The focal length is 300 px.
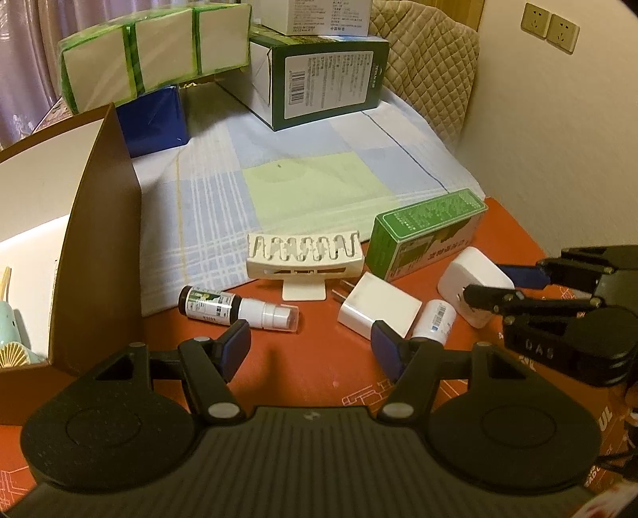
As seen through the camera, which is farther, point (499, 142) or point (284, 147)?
point (499, 142)

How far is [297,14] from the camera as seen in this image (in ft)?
0.997

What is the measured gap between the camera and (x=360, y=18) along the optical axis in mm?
332

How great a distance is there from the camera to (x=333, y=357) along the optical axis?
0.208 meters

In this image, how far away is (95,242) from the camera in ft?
0.482

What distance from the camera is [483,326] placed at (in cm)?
21.9

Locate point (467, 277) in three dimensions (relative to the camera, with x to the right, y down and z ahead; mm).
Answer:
(120, 19, 208)

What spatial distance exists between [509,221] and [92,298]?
420 millimetres

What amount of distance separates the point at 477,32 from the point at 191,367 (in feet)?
3.317

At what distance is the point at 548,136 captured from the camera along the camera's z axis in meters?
0.555

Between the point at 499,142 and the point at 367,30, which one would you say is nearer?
the point at 367,30

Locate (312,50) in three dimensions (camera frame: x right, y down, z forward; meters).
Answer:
(0.000, -0.262, 0.318)

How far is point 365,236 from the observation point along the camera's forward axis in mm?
276

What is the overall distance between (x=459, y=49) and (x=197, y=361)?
84.2 cm

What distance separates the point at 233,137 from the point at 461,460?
1.346 feet

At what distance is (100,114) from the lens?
0.207 metres

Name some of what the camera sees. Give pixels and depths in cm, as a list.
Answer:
- checked cloth (311,175): 32.9 cm

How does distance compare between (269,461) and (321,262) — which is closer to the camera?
(269,461)
